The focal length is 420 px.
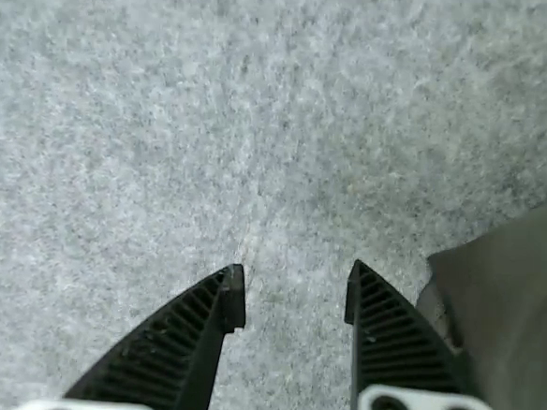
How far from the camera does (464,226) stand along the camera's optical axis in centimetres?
16.7

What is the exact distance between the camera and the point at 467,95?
0.16 m

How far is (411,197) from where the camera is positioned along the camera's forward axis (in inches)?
6.49

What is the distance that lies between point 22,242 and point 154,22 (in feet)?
0.34

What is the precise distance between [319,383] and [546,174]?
12.2 cm

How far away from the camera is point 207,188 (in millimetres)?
167

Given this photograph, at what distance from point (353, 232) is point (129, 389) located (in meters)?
0.11

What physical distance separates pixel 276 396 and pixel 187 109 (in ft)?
0.42

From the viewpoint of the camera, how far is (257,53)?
0.15 m

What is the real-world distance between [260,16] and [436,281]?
12.0 centimetres

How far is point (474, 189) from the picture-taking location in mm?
164

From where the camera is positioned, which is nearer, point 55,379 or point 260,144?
point 260,144

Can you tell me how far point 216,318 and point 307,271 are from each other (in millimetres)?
69

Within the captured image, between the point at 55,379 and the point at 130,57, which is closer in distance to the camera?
the point at 130,57

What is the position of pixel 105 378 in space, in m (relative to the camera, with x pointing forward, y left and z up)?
(0.082, 0.033, -0.034)

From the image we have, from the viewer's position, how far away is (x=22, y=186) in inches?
6.66

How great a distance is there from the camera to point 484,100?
156mm

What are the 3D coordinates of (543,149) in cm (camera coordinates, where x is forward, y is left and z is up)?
(15.9, -9.9, 2.0)

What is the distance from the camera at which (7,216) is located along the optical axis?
0.17m

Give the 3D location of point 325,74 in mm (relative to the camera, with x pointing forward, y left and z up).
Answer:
(156, -19, 47)
